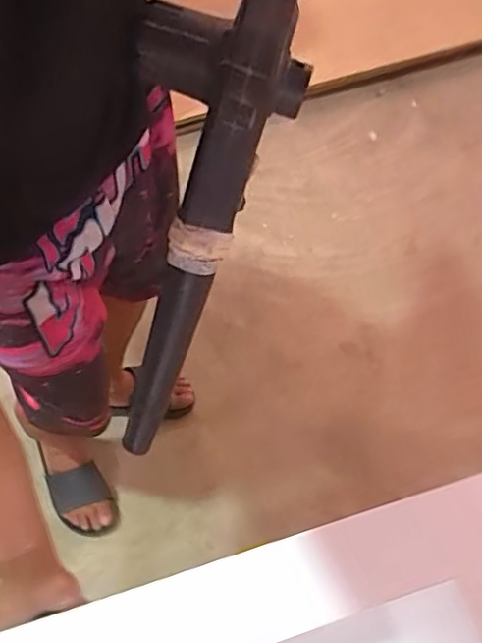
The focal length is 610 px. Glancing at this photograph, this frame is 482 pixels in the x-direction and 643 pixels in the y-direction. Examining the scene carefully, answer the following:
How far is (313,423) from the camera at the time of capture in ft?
4.26

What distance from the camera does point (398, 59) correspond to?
5.887ft

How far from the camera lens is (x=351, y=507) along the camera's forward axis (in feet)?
3.94

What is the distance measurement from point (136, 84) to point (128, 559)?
0.86 m

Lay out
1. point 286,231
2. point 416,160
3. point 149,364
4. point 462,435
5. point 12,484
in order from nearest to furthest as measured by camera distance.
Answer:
1. point 12,484
2. point 149,364
3. point 462,435
4. point 286,231
5. point 416,160

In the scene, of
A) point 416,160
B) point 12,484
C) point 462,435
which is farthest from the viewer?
point 416,160

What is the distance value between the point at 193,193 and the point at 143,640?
40.1 cm

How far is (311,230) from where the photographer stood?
1.52 metres

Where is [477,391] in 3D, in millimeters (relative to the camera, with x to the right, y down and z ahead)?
(531, 164, 1401)

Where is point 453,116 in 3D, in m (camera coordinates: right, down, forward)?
(0.546, -0.521, 1.698)

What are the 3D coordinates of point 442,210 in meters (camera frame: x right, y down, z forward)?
(0.498, -0.267, 1.600)

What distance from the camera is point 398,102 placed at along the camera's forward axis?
5.615 ft

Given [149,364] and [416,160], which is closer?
[149,364]

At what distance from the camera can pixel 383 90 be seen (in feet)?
5.74

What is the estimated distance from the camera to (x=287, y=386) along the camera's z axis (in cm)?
133.1

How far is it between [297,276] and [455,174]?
0.52 m

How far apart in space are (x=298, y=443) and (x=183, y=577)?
2.466 ft

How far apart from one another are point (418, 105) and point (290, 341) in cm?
76.7

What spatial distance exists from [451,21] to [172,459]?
56.51 inches

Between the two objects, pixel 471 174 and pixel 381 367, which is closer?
pixel 381 367

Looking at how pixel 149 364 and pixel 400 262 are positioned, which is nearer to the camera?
pixel 149 364

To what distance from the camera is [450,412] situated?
1.37 meters

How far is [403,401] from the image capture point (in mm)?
1367
